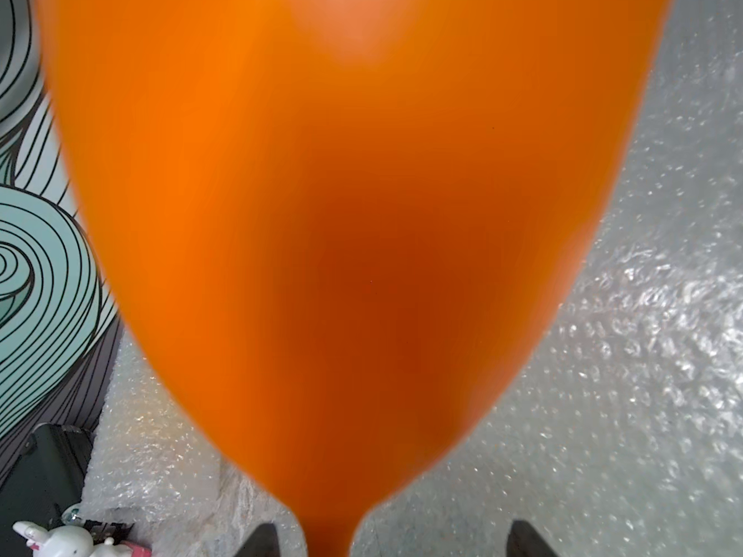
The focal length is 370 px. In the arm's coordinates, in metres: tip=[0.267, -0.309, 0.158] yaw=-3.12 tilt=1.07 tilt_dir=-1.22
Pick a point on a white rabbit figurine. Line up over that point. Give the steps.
White rabbit figurine: pixel (66, 555)
Going straight down, the gripper lands at: (390, 532)
Offset right in the picture: about -0.362 m
Offset up in the picture: about -0.009 m
Picture right, in the arm's axes = (cos(yaw), sin(yaw)) = (cos(-3.12), sin(-3.12)) = (-1.000, -0.022)
Picture up, in the arm's axes = (-sin(yaw), cos(yaw)) = (0.022, -1.000)
Move = offset right * picture right + offset up * picture up = -0.362 * (-1.000, -0.022) + (-0.009) * (0.022, -1.000) = (0.362, 0.017) m
Goal = tip + move = (0.267, -0.309) + (0.362, 0.017) = (0.629, -0.292) m
Length of the move = sqrt(0.362^2 + 0.017^2) = 0.362 m
Lined up already (within 0.02 m)? 0.362 >= 0.02, so no
